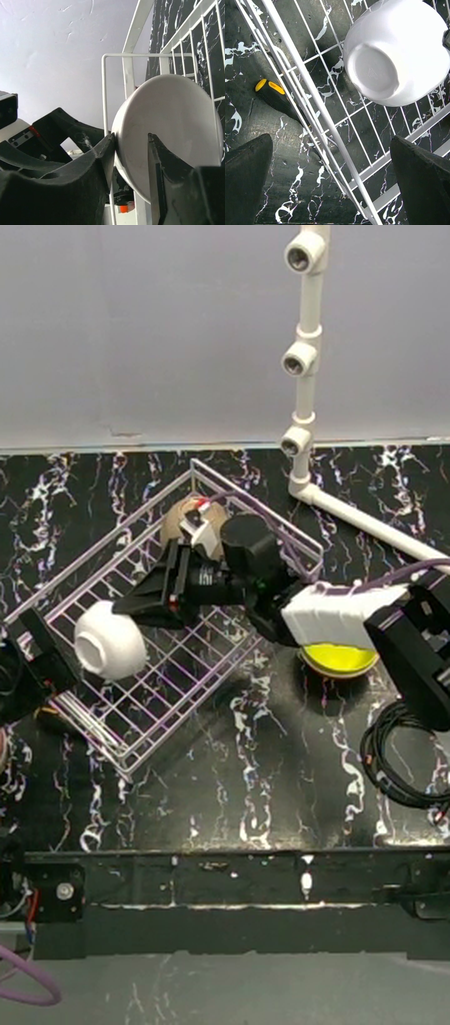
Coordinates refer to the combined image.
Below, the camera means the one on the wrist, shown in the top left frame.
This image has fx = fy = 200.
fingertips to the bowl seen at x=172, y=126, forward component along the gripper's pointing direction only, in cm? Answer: 2.9 centimeters
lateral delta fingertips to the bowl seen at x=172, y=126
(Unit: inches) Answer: right by 1.4 inches
